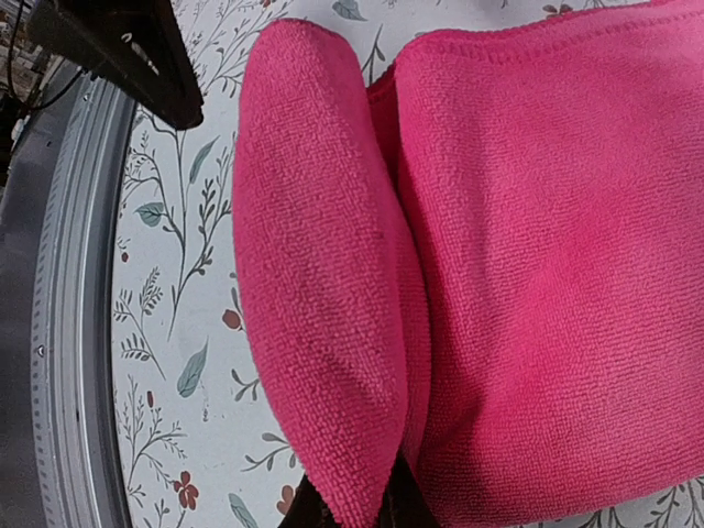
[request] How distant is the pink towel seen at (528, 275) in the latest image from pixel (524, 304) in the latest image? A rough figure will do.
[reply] 7 millimeters.
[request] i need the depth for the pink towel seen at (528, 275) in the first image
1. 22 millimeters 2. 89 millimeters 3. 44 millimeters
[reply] 2
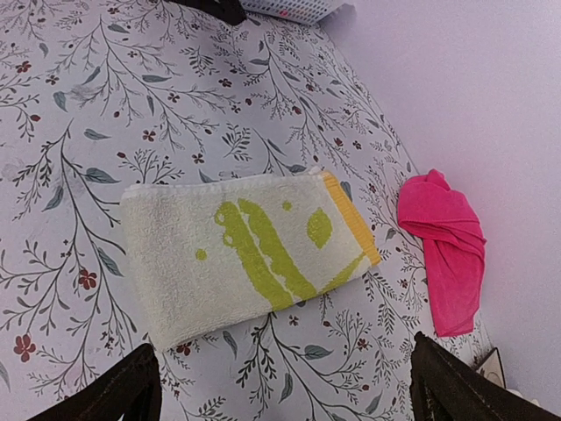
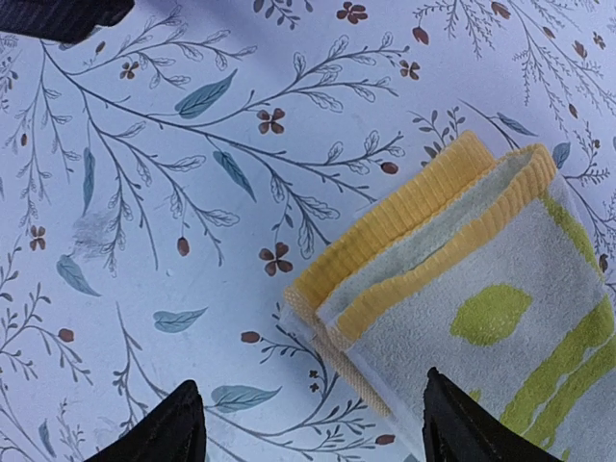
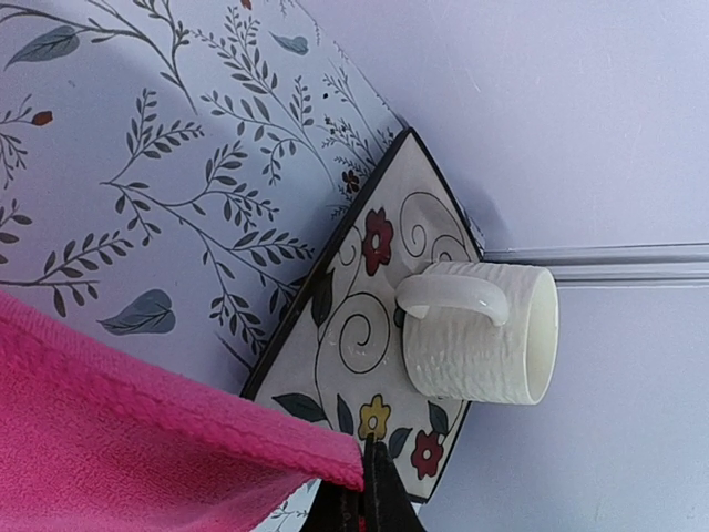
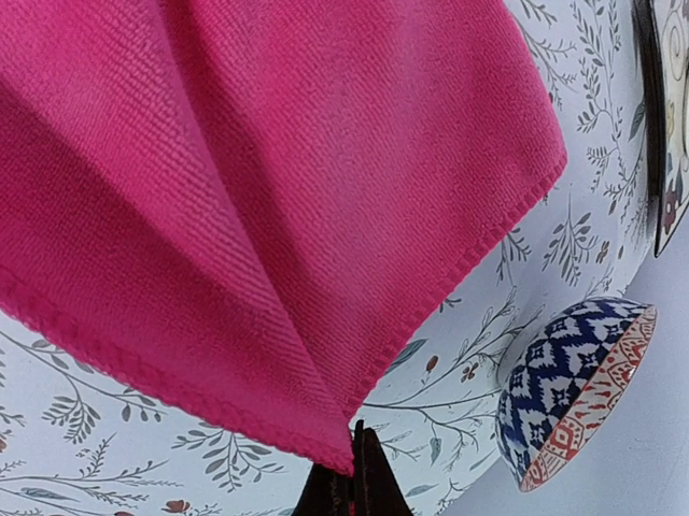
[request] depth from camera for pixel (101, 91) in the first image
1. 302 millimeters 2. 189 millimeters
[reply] 1
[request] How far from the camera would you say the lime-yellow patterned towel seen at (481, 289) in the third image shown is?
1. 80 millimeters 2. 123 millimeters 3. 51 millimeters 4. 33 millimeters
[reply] 2
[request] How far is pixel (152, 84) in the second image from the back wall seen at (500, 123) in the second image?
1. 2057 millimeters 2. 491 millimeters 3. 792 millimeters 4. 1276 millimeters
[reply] 2
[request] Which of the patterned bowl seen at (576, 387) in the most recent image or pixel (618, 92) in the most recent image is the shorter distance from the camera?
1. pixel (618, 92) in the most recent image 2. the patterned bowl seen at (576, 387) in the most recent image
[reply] 2
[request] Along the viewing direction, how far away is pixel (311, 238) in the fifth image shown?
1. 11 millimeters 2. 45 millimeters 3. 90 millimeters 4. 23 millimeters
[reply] 3
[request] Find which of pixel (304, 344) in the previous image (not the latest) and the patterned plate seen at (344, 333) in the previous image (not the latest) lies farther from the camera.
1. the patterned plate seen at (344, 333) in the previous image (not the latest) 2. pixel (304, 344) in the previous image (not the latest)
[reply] 1
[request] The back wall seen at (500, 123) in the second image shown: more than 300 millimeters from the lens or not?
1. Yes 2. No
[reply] 1
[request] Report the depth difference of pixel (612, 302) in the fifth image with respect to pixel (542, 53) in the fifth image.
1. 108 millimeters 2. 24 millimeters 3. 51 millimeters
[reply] 2
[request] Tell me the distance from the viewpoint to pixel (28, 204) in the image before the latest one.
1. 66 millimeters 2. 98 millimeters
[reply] 2
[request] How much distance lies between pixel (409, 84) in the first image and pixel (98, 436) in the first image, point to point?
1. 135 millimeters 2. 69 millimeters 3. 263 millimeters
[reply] 3
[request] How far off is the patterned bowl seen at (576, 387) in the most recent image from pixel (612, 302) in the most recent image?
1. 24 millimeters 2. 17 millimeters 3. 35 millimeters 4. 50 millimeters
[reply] 4
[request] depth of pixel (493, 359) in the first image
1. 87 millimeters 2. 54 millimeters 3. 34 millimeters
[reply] 1
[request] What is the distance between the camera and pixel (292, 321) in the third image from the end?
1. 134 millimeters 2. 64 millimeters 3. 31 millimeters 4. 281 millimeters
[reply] 1
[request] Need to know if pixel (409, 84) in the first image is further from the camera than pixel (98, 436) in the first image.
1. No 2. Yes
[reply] 1
